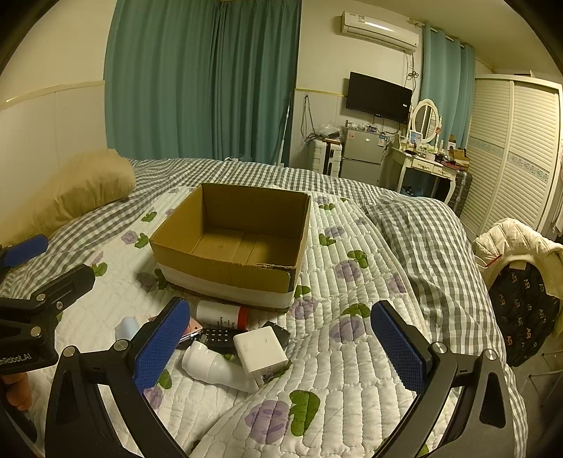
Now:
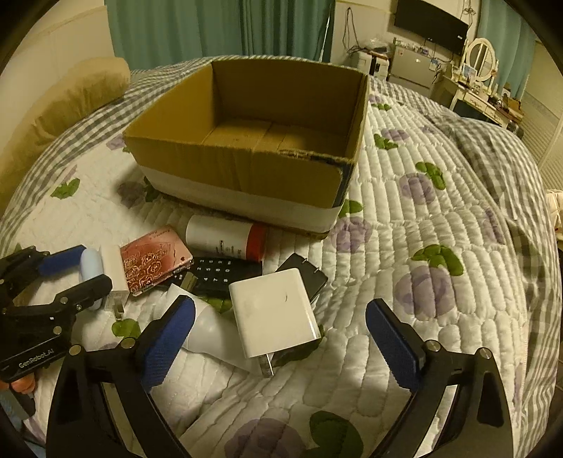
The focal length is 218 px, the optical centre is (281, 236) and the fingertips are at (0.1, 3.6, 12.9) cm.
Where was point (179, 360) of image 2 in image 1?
[199, 389]
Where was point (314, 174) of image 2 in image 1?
[275, 276]
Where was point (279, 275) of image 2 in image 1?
[261, 329]
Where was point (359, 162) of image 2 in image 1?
[308, 259]
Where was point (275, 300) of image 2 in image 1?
[260, 342]
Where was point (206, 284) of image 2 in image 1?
[213, 343]
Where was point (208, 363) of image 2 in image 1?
[219, 390]
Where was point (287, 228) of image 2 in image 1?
[262, 307]
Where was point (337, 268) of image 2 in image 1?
[296, 329]
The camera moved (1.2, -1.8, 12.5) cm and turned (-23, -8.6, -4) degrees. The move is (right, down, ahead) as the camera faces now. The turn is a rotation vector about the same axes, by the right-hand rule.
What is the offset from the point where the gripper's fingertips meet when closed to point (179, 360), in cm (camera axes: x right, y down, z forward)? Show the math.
In image 1: (199, 389)
Lens distortion: too large to triangulate
Depth: about 14.5 cm
Right of the camera: about -8.4 cm
Down from the camera: about 10.3 cm
Offset = (right, down, depth) - fingertips = (-8.4, 10.3, 14.5) - (0.1, 3.6, 12.9) = (-8.5, 6.7, 1.6) cm
Between the fingers? no
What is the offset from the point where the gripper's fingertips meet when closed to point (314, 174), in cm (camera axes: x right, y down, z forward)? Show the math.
In image 1: (275, 276)
Lens distortion: too large to triangulate
Depth: about 13.6 cm
Right of the camera = (x - centre x) * depth / focal length = (314 - 281) * 13.6 / 218 = 2.1 cm
Down from the camera = (y - centre y) * depth / focal length = (174 - 236) * 13.6 / 218 = -3.9 cm
Offset = (right, down, depth) - fingertips = (2.1, -3.9, 13.6) - (0.1, 3.6, 12.9) = (2.0, -7.5, 0.7) cm
Between the fingers? no
